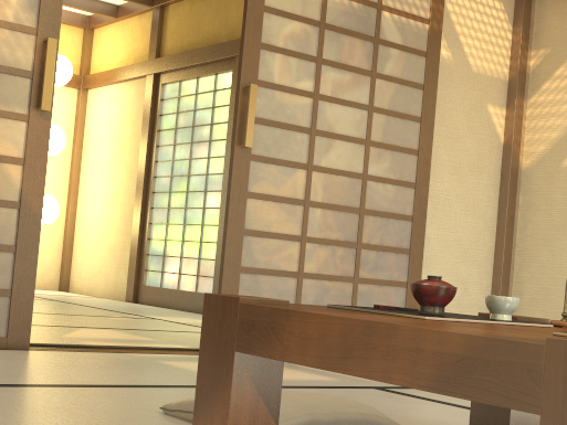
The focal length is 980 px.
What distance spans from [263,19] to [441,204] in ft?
5.31

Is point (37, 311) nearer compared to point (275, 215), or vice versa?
point (275, 215)

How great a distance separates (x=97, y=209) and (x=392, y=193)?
18.2 ft

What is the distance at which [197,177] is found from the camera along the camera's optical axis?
8788mm

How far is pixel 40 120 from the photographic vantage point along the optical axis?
13.2 feet

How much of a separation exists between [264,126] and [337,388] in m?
1.56

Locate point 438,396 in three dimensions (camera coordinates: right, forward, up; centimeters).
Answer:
(58, 367, -69)

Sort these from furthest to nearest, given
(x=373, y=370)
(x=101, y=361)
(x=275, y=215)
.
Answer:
(x=275, y=215) → (x=101, y=361) → (x=373, y=370)

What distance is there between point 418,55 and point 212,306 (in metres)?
3.61

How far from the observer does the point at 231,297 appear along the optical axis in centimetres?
200

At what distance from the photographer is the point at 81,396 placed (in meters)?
2.78

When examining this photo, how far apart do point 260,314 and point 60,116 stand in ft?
29.7

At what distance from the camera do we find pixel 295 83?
4864 mm

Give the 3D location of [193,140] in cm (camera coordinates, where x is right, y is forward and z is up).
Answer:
(-82, 890, 65)

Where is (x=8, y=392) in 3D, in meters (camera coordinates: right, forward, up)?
(-0.78, 2.73, -0.51)

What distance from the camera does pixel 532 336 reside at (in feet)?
5.33

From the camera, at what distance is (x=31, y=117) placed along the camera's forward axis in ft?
13.1

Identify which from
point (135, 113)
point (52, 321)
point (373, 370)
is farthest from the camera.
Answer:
point (135, 113)

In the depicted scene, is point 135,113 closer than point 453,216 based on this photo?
No

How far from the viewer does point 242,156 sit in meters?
4.66

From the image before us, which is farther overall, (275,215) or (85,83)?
(85,83)

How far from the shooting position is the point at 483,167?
231 inches

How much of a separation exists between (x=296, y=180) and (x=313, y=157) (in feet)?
0.51
